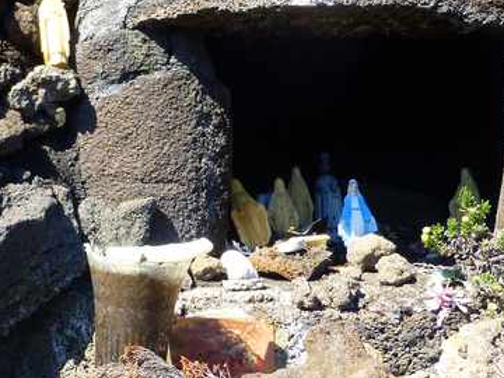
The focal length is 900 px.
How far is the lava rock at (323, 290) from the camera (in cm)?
364.6
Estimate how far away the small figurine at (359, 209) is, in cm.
436.7
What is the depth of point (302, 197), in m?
4.660
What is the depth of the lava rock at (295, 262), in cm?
400.4
